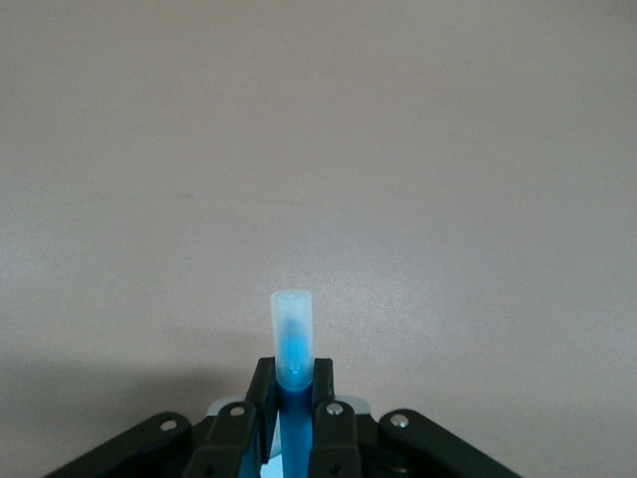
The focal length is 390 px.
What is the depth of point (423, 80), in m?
0.333
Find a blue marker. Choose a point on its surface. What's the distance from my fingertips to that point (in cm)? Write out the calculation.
Where the fingertips would meet: pixel (295, 380), depth ≈ 16.4 cm
Blue marker: pixel (291, 304), depth ≈ 13.6 cm
Ahead = object depth - fingertip depth = 13.6 - 16.4 = -2.8 cm
Right of the fingertips ≈ 0.0 cm
Down from the fingertips ≈ -3.7 cm
Distance = √(ahead² + right² + down²) = √((-2.8)² + 0.0² + (-3.7)²) = 4.6 cm
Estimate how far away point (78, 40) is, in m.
0.297
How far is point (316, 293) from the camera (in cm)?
27.4
